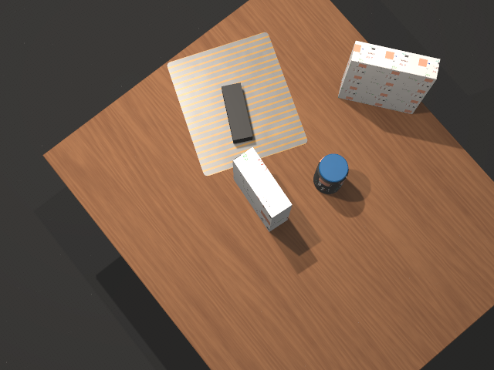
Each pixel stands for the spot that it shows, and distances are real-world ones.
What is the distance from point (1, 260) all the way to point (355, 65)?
153.2 cm

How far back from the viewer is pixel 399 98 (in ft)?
6.801

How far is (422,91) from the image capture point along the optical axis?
1.989 metres

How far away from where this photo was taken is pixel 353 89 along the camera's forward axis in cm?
208.5

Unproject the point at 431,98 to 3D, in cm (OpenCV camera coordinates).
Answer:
(68.9, -32.4, 292.3)

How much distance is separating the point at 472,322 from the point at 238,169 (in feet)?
2.430

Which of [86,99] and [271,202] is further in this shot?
[86,99]

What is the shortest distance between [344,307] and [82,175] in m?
0.788

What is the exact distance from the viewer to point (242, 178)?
6.379 feet

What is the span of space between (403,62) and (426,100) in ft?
3.476

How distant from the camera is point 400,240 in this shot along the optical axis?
2.094 m

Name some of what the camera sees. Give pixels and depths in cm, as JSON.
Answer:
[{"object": "jar", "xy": [330, 173], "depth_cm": 198.1}]

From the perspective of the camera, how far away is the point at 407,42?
2.970m

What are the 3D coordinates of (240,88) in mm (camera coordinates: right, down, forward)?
(-18, -265, 2143)

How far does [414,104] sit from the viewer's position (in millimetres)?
2090

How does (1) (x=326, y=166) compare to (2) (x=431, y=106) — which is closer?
(1) (x=326, y=166)

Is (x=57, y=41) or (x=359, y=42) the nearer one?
(x=359, y=42)

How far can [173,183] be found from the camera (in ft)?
6.970
